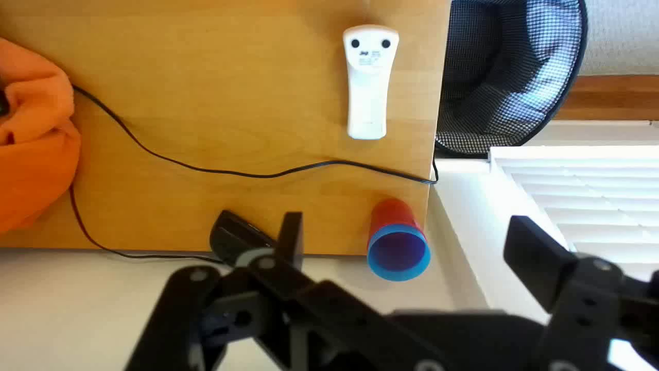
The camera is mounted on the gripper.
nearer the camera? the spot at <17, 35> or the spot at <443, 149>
spot at <17, 35>
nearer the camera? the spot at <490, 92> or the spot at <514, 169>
spot at <514, 169>
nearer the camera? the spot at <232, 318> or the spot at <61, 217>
spot at <232, 318>
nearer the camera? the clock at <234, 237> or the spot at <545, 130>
clock at <234, 237>
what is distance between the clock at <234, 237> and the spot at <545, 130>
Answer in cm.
92.7
